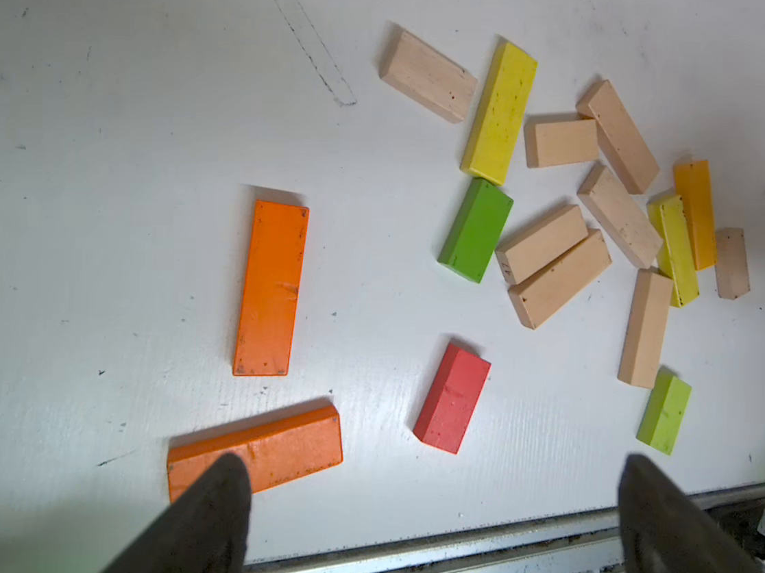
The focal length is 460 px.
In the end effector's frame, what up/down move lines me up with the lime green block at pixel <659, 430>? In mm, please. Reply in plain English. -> For the arm to point straight at the lime green block at pixel <659, 430>, its up/down shift in the gripper's own frame is 236 mm down.
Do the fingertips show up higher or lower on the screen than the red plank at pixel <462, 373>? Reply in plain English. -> In the image, the fingertips appear lower than the red plank at pixel <462, 373>.
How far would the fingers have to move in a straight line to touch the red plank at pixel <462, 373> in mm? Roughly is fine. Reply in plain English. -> The gap from the gripper tips to the red plank at pixel <462, 373> is around 211 mm.
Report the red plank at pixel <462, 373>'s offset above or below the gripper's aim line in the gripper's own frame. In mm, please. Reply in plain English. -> For the arm to point straight at the red plank at pixel <462, 373>, its up/down shift in the gripper's frame is 133 mm down.
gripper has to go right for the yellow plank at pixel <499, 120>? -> Yes
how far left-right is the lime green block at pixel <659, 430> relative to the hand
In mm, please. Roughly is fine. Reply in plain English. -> The side-to-side move that centers the gripper on the lime green block at pixel <659, 430> is 190 mm right.
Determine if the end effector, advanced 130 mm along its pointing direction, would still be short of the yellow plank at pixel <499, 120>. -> Yes
